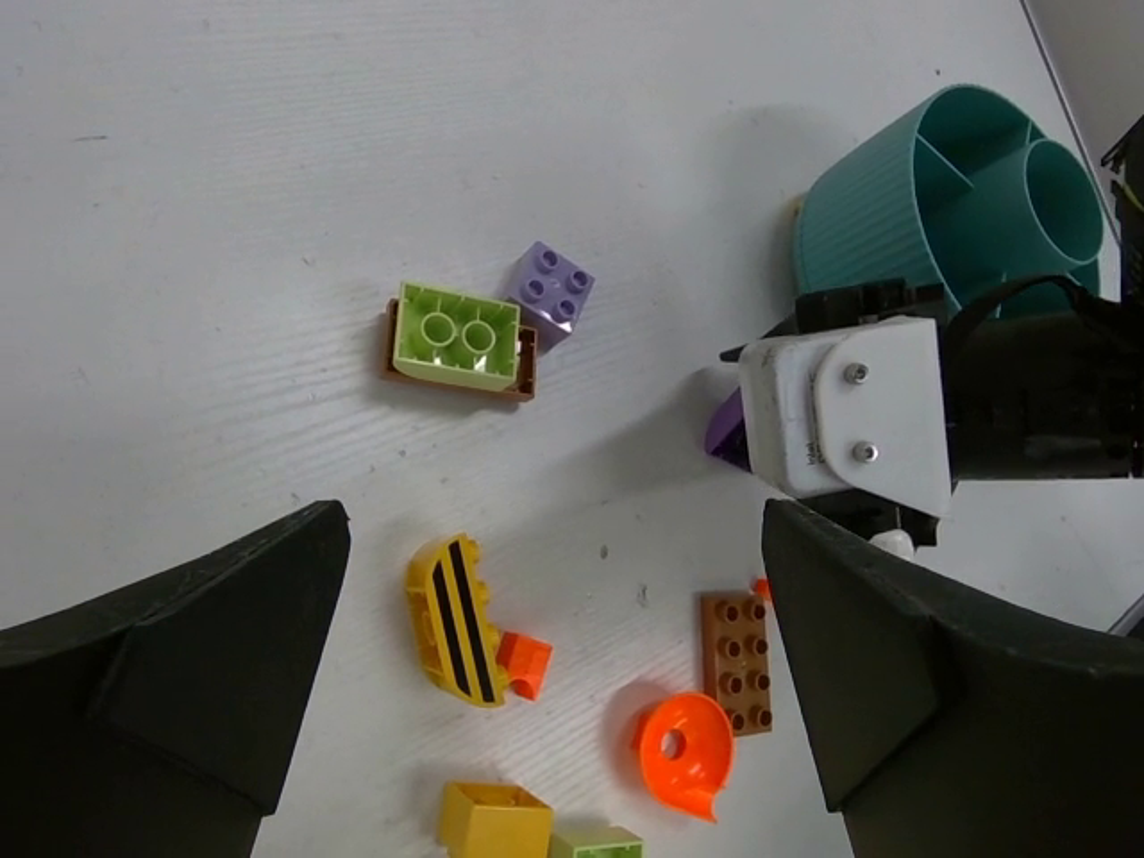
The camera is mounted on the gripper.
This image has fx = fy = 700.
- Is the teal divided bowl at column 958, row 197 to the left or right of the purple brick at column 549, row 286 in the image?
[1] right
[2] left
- 1
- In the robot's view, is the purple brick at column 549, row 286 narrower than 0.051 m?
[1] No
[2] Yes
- 2
